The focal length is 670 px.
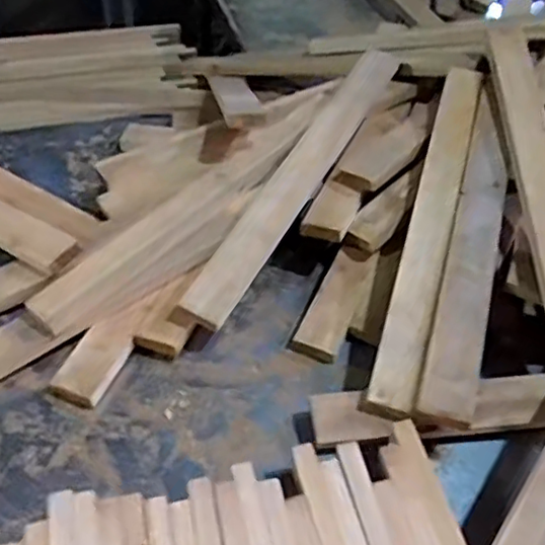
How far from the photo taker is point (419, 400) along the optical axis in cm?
63.5

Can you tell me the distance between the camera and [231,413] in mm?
695

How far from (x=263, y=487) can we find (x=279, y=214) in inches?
13.44

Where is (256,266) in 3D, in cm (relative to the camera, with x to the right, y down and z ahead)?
(-1.8, -0.6, 75.0)

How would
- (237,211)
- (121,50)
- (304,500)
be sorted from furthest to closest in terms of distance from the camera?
1. (121,50)
2. (237,211)
3. (304,500)

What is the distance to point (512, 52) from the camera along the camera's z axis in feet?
3.094

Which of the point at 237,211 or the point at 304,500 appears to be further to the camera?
the point at 237,211

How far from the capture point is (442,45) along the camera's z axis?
3.444 feet

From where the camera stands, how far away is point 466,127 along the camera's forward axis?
0.835 metres

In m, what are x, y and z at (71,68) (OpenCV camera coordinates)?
(-0.450, -0.457, 1.494)

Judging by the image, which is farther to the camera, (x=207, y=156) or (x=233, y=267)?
(x=207, y=156)

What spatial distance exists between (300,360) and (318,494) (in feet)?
0.630

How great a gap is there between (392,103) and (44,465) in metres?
0.697

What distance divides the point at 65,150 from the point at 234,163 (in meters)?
0.319

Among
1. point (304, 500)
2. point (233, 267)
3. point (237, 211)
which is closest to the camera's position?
point (304, 500)

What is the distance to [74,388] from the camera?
2.289 feet

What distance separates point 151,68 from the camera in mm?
1455

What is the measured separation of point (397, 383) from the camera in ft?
2.142

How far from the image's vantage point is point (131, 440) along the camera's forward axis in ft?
2.217

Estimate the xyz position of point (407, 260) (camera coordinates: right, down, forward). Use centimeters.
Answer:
(15.1, -1.3, 74.4)

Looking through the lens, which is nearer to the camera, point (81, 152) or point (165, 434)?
point (165, 434)

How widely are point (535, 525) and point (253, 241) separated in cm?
41.5

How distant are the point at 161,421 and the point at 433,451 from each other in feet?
0.918
